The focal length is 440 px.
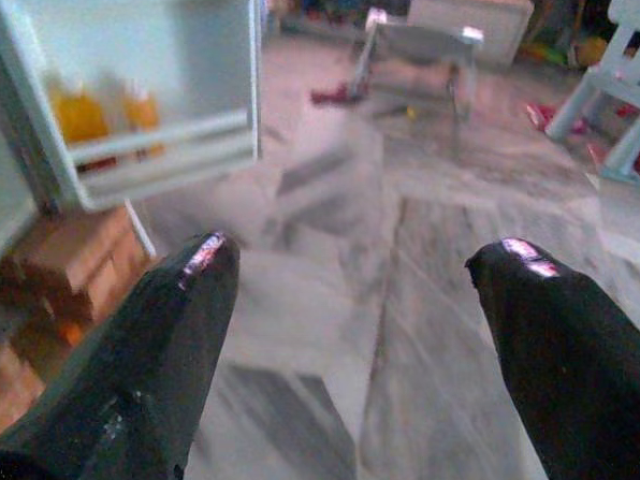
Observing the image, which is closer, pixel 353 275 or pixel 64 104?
pixel 64 104

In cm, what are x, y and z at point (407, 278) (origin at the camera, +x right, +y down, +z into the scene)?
(22.4, 10.0, 111.9)

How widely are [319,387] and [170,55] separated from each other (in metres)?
0.692

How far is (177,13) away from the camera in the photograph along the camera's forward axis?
2.237ft

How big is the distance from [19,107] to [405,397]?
0.867 metres

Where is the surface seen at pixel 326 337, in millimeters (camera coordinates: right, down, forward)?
(15, 219, 982)

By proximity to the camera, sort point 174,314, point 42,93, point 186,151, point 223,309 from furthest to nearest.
point 186,151 → point 42,93 → point 223,309 → point 174,314

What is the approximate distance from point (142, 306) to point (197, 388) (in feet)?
0.066

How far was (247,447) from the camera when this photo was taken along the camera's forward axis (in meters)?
0.825

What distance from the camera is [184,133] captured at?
0.767m

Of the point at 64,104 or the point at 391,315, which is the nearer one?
the point at 64,104

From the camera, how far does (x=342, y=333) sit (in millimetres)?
992

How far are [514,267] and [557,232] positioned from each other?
1404mm

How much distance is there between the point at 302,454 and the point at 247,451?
0.103 meters

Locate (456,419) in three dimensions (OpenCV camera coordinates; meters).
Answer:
(0.278, 0.365, 0.891)

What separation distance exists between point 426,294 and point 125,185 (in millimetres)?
730

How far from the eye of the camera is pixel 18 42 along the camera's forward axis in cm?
54.3

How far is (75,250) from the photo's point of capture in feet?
2.708

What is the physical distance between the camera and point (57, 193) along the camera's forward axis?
0.827 meters

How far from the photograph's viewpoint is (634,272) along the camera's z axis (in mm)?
1231

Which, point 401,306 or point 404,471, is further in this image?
point 401,306

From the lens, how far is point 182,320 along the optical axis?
68mm

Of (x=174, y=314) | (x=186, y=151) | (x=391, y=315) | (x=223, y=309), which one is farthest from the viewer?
(x=391, y=315)
